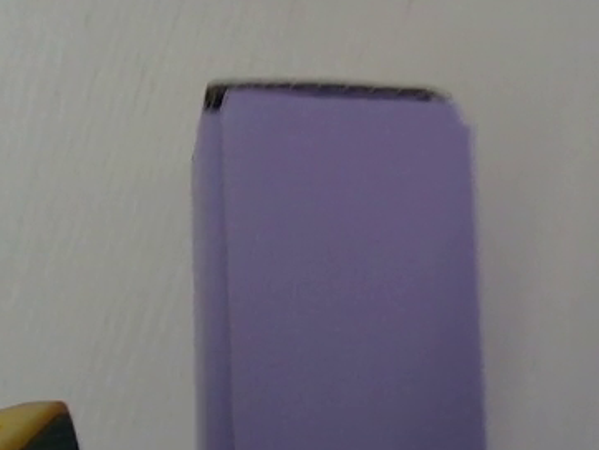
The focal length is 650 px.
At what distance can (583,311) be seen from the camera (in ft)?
0.708

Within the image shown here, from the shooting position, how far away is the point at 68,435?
0.096 metres

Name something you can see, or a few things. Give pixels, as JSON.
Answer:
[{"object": "box", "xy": [341, 336]}]

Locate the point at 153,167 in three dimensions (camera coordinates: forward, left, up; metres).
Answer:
(0.190, 0.042, 0.017)

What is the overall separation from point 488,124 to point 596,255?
0.059 meters

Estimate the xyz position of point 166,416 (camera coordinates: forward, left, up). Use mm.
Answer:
(190, 38, -54)

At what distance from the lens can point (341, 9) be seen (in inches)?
7.89

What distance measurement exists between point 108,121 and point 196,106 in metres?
0.025

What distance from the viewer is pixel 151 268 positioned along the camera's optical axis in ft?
0.622

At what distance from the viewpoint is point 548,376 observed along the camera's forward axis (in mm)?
213

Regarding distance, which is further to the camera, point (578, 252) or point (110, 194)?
point (578, 252)

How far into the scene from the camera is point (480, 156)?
210 mm

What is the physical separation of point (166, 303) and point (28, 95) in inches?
2.77

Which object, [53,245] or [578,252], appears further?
[578,252]

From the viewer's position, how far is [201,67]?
7.59 inches

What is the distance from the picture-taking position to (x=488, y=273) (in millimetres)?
210

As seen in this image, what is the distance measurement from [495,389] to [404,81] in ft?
0.342
